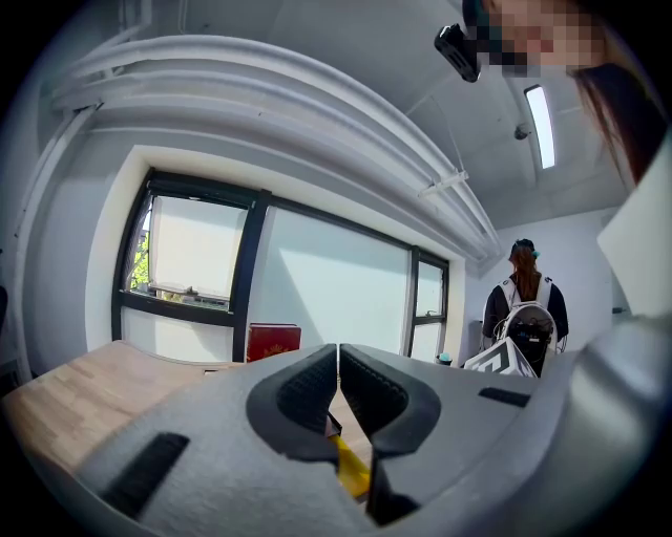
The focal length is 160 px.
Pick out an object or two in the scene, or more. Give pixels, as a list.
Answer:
- person (525, 303)

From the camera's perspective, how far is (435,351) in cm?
191.1

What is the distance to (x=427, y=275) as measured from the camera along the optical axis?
74.91 inches

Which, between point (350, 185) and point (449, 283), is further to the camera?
point (449, 283)

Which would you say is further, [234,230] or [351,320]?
[351,320]

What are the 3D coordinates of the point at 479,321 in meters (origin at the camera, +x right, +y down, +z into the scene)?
(2.439, 0.936, 2.076)

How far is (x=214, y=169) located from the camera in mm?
755

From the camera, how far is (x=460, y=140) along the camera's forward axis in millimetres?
1452

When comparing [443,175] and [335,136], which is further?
[443,175]

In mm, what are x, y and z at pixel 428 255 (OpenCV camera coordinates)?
(1189, -146, 1860)

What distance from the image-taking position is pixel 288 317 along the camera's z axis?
110.1 centimetres

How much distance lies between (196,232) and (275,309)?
32.66 inches

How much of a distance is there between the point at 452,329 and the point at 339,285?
6.021 feet

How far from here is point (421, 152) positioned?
29.14 inches

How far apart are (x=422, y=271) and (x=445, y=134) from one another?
1862mm

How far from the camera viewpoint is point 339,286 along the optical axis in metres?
1.315

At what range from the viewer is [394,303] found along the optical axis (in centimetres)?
159.6

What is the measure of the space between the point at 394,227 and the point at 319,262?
73.3 centimetres
